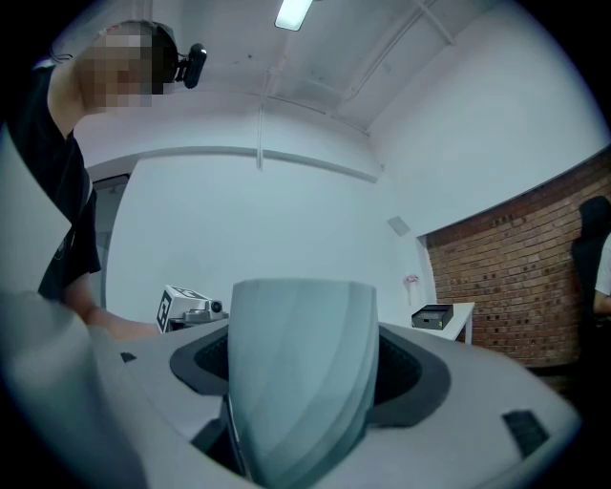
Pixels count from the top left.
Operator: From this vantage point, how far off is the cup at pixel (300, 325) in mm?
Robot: The camera is 65 millimeters from the cup at pixel (300, 325).
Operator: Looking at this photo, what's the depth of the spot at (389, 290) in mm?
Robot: I'd say 1083 millimeters.
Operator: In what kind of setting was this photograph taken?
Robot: The photograph was taken in an indoor room with white walls and a section of exposed brick.
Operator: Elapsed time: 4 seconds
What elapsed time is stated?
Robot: The stated elapsed time is 4 seconds.
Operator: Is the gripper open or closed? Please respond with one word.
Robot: Open
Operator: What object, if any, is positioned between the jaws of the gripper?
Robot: A pale, spirally ridged cup
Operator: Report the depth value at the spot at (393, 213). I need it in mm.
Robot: 1183 millimeters, roughly.
